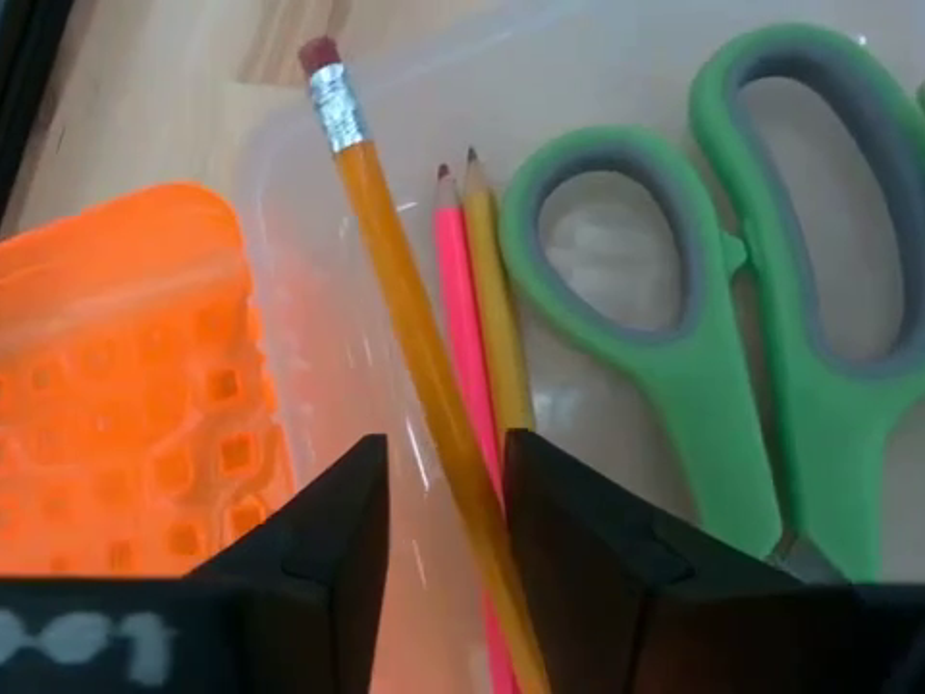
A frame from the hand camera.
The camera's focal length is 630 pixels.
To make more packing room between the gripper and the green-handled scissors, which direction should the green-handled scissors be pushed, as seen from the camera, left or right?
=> Right.
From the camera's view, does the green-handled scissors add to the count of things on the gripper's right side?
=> Yes.
